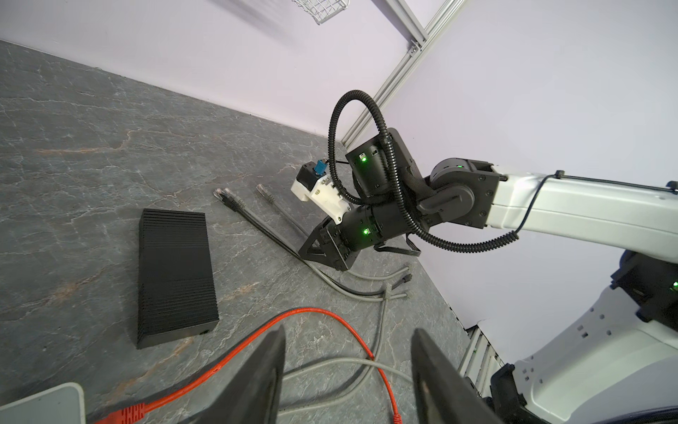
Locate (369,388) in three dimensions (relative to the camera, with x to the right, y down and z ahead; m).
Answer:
(0.039, 0.251, 0.356)

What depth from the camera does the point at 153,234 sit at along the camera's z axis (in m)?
0.270

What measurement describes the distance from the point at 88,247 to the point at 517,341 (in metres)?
0.888

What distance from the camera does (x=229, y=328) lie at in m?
0.286

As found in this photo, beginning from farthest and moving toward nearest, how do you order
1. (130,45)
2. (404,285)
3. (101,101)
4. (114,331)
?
(404,285), (130,45), (101,101), (114,331)

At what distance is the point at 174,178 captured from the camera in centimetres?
36.0

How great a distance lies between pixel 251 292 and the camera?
33.0cm

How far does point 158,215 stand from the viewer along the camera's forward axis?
0.286 metres

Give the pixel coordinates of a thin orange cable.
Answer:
[308, 311]

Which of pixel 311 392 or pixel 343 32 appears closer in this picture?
pixel 311 392

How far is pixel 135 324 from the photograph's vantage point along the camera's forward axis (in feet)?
0.770

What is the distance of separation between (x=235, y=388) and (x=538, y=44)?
857 millimetres

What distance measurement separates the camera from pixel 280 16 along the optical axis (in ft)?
1.660

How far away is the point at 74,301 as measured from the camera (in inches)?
8.62

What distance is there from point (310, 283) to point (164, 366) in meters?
0.210

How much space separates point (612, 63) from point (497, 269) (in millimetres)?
503

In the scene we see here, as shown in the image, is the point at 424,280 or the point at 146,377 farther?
the point at 424,280

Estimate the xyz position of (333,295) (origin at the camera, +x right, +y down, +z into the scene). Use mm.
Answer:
(-17, 143, 418)
